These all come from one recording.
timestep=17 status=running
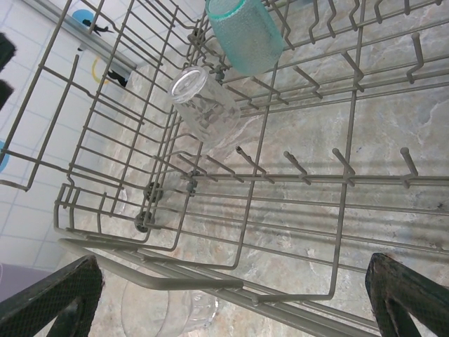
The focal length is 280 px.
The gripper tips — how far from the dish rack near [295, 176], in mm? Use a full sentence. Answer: The Euclidean distance from the gripper fingertips to the dish rack near [295, 176] is 238 mm.
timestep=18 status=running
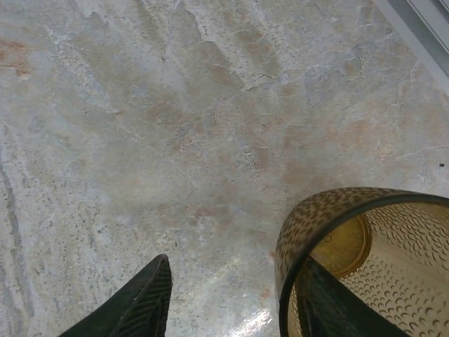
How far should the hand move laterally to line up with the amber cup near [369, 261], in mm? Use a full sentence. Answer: The off-center distance of the amber cup near [369, 261] from the gripper centerline is 77 mm right.
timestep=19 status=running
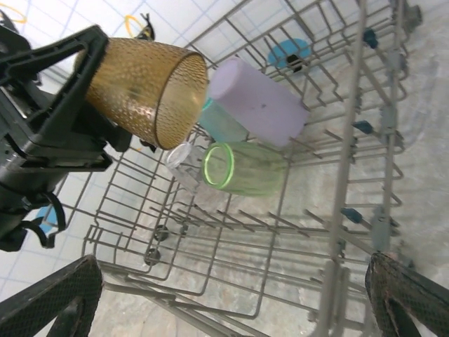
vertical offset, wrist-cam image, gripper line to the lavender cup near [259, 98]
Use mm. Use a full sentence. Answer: Viewed through the wrist-mounted camera, the lavender cup near [259, 98] is displaced vertically from the gripper's boresight by 1 mm up.
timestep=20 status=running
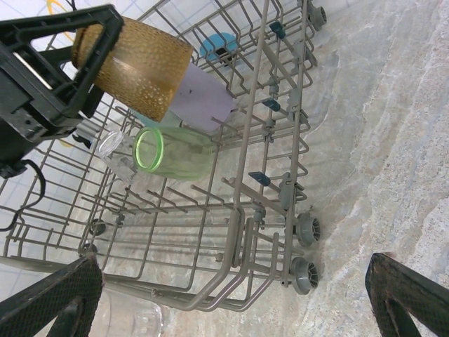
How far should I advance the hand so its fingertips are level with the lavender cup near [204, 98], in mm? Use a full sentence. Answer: Measured along the approach axis, the fingertips are short of the lavender cup near [204, 98] by 324 mm.
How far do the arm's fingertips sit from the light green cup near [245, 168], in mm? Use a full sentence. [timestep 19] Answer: The separation between the fingertips and the light green cup near [245, 168] measures 272 mm.
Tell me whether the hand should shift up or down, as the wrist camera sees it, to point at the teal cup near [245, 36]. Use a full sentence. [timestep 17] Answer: In the gripper's camera frame, the direction toward the teal cup near [245, 36] is up.
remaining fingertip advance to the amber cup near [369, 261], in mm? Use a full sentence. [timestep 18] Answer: The forward distance from the fingertips along the gripper's pointing direction to the amber cup near [369, 261] is 45 mm.
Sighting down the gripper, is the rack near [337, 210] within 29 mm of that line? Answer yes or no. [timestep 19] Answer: No.
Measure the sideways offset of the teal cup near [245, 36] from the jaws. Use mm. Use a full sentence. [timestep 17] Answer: The TCP must translate sideways to align with the teal cup near [245, 36], by 16 mm right.
